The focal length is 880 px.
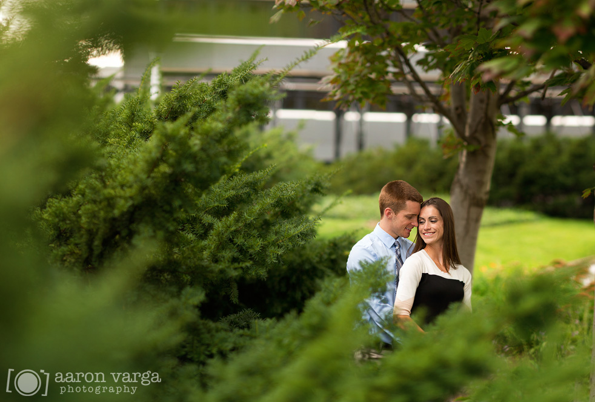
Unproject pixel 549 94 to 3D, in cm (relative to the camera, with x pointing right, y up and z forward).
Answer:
(201, 85, 700)

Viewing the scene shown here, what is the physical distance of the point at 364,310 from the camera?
280 cm

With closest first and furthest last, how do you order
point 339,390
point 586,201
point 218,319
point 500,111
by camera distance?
point 339,390, point 218,319, point 500,111, point 586,201

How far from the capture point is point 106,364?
2238mm

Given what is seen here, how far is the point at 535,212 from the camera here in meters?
27.3

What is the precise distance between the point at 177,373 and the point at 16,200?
1321 mm

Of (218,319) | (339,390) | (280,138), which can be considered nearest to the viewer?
(339,390)

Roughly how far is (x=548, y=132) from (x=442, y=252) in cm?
2519

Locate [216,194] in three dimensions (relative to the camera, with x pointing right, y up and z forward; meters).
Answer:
(-0.43, 0.03, 4.66)

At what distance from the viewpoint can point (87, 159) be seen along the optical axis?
261 centimetres

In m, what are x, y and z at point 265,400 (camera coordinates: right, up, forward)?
(-0.08, -0.53, 2.31)

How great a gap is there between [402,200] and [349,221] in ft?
58.0

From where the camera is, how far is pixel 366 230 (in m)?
8.72

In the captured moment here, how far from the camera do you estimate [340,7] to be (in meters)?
6.29

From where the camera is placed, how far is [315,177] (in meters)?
5.87

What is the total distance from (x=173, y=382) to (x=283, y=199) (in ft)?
6.59

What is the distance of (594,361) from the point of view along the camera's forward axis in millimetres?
3742

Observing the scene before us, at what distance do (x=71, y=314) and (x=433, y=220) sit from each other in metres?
2.98

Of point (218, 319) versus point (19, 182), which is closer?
point (19, 182)

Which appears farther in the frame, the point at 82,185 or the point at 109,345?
the point at 82,185

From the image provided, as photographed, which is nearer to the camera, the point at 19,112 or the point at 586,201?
the point at 19,112

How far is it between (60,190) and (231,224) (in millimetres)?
1160

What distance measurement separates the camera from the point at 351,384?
214 centimetres
